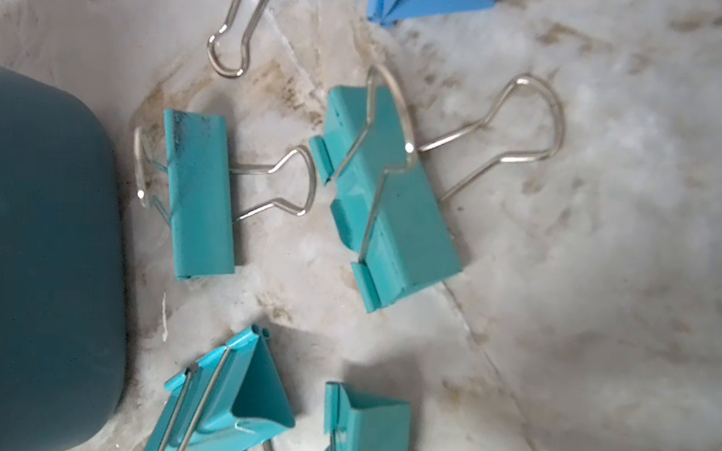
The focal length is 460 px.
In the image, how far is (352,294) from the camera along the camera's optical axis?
0.449 ft

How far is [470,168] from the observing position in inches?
4.80

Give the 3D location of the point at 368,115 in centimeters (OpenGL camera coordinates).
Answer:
(0.1, 2.4, -11.7)

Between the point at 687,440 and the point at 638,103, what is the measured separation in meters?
0.07

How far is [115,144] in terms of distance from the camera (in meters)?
0.20

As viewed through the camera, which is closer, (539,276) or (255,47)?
(539,276)

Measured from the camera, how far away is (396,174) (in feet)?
0.39

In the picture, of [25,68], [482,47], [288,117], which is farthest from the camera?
[25,68]

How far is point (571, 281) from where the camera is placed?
0.356ft

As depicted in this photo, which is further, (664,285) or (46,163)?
(46,163)

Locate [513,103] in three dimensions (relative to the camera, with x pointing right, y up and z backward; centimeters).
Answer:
(3.6, 2.6, -11.8)

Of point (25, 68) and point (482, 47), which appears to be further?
point (25, 68)

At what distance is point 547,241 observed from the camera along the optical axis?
11.2 centimetres

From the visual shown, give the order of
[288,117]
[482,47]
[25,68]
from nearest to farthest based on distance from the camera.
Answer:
[482,47], [288,117], [25,68]

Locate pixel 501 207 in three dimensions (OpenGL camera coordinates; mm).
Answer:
(34, 3, -117)

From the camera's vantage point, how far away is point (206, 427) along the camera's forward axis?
0.417 ft

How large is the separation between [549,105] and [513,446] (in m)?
0.08

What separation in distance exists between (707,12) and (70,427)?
217 millimetres

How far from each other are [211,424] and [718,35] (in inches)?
5.72

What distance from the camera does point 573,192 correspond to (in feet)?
0.36

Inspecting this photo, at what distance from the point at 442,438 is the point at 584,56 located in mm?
92

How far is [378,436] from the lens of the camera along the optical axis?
113mm
